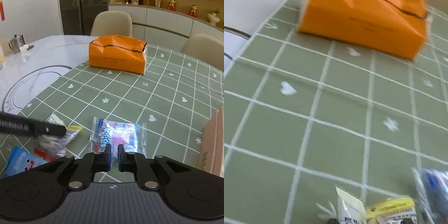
In the depth comparison of the surface at (282, 107) and the surface at (304, 220), the closer one is the surface at (304, 220).
Comparing the surface at (224, 24) and the surface at (444, 196), the smaller distance from the camera belongs to the surface at (444, 196).
The segment joining the surface at (444, 196) and the surface at (304, 220) has a length of 110 mm.
